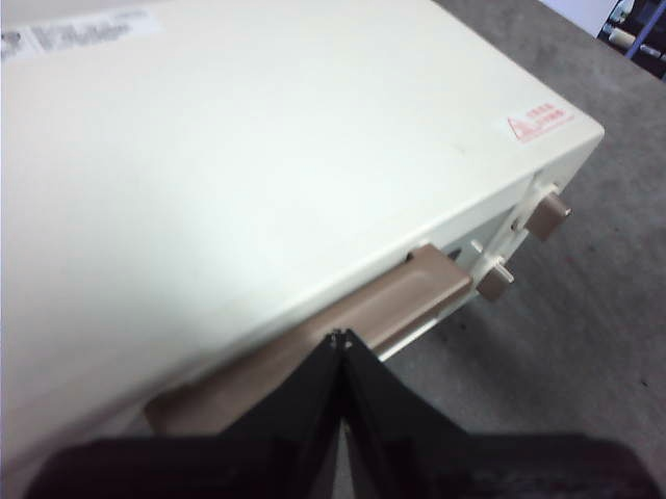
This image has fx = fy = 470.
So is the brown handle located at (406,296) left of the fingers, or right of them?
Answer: The brown handle located at (406,296)? right.
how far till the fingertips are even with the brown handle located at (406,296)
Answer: Looks like 7.3 centimetres.
